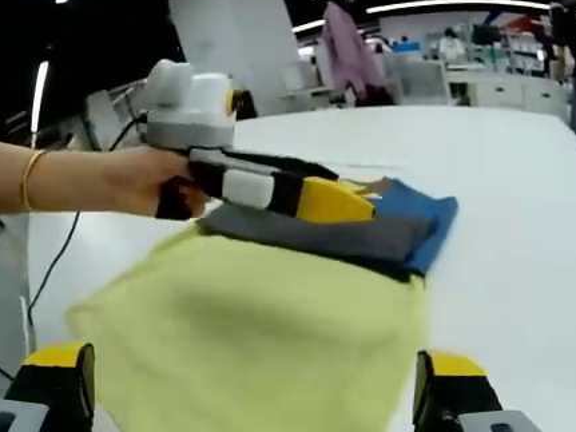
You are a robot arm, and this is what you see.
| the point at (165, 233) z-depth | 17.0 inches |
| deeper of the point at (83, 349) and the point at (242, 401) | the point at (242, 401) |
| measured depth of the point at (106, 103) | 172.5 inches |
| depth to the point at (229, 396) | 6.5 inches |
| nearest to cam (the point at (342, 321)|the point at (267, 24)) | the point at (342, 321) |
| 3D dist the point at (242, 401) to the point at (106, 103) | 233.7 inches |
| the point at (229, 396)–the point at (165, 233) distance | 12.9 inches |
